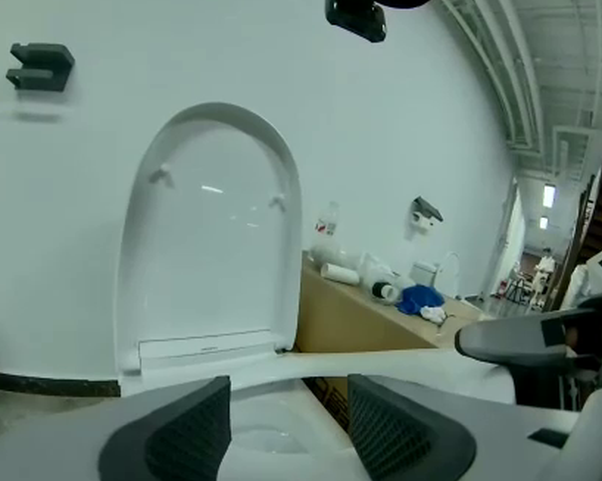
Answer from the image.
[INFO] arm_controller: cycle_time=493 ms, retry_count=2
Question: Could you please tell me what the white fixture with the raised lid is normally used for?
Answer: It is normally used as a toilet, for disposing of human waste.

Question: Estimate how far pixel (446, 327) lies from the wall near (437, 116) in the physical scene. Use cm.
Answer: 136.4 cm.

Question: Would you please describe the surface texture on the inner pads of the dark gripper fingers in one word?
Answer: Ridged

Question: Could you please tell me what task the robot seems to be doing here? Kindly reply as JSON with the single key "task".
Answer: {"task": "handling or cleaning a toilet"}

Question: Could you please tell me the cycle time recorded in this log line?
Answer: The recorded cycle time is 493 ms.

